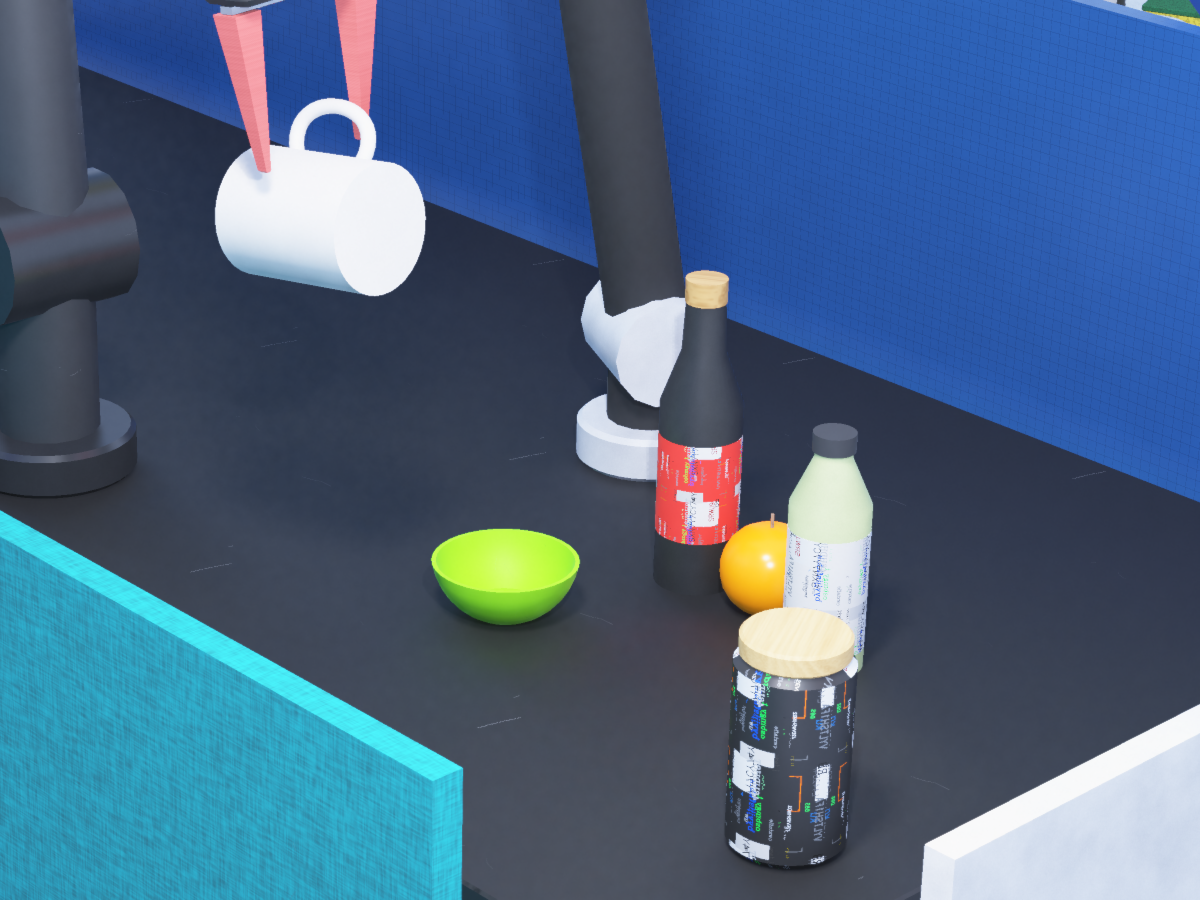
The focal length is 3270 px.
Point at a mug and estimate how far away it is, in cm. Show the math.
Position in the image: (322, 212)
Opposite edges: (270, 149), (376, 294)
Apparent size = sqrt((376 - 270)^2 + (294 - 149)^2) = 180 px
Real size ≈ 12.3 cm
Depth = focal length * real size / apparent size = 3270 * 12.3 / 180 = 223.4 cm
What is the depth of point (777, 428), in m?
2.626
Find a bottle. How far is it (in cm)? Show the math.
Position in the image: (830, 533)
Opposite edges: (786, 543), (869, 548)
Apparent size = sqrt((869 - 786)^2 + (548 - 543)^2) = 83 px
Real size ≈ 5.6 cm
Depth = focal length * real size / apparent size = 3270 * 5.6 / 83 = 220.6 cm
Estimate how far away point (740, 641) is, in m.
1.963
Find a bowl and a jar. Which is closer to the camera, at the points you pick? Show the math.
Bowl: pixel (505, 573), depth ≈ 234.0 cm
Jar: pixel (791, 738), depth ≈ 195.4 cm
Depths: 195.4 < 234.0
Answer: jar
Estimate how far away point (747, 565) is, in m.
2.279
